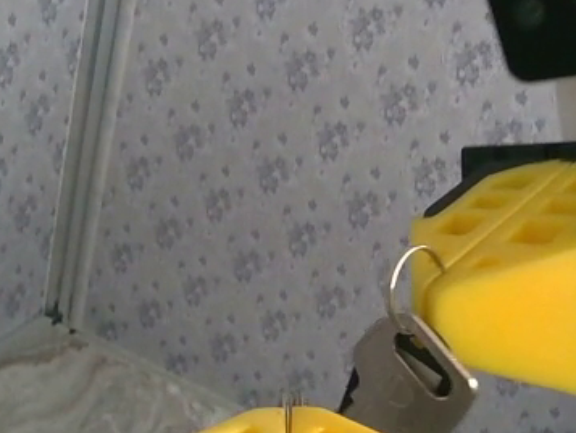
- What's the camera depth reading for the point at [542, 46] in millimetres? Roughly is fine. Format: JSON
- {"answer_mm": 175}
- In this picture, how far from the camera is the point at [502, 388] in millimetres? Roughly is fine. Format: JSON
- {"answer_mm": 749}
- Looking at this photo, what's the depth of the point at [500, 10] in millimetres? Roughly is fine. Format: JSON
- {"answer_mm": 178}
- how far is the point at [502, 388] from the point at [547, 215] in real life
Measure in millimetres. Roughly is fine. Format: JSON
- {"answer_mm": 674}
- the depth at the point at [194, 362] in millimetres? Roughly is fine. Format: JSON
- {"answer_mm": 892}
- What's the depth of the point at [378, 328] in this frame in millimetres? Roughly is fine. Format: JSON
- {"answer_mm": 130}
